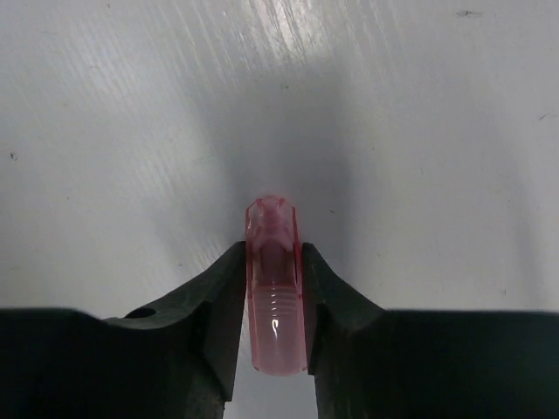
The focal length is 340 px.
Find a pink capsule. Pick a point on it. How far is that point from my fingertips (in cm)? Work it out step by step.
Where the fingertips would meet: pixel (273, 251), depth ≈ 14.9 cm
Pink capsule: pixel (274, 291), depth ≈ 14.3 cm
Forward = object depth − fingertip depth = 14.3 − 14.9 = -0.6 cm
Right of the fingertips ≈ 0.1 cm
Down from the fingertips ≈ 1.6 cm
Straight-line distance = √(forward² + right² + down²) = √((-0.6)² + 0.1² + 1.6²) = 1.7 cm
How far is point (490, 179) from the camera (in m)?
0.139
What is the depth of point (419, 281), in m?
0.154
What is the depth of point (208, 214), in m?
0.143
